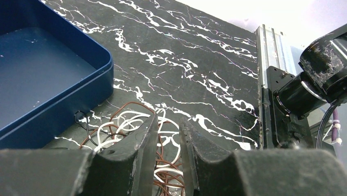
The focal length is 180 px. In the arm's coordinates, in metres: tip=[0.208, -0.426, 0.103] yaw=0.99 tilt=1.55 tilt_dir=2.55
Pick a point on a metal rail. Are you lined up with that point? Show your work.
Metal rail: at (263, 73)
Going straight down, the gripper lands at: (149, 156)
Gap right in the image ≈ 0.230 m
Gap up in the image ≈ 0.199 m
Image right, in the arm's axes = (cos(yaw), sin(yaw)) = (cos(0.99), sin(0.99)) = (0.549, 0.836)
Image up, in the arm's axes = (-sin(yaw), cos(yaw)) = (-0.836, 0.549)
Move = gap right · image right + gap up · image up = 0.230 · (0.549, 0.836) + 0.199 · (-0.836, 0.549) = (-0.040, 0.302) m
Goal = tip + move = (0.208, -0.426) + (-0.040, 0.302) = (0.168, -0.124) m
Distance to move = √((-0.040)² + 0.302²) = 0.305 m
Lined up (within 0.02 m)? 0.305 ≥ 0.02, so no
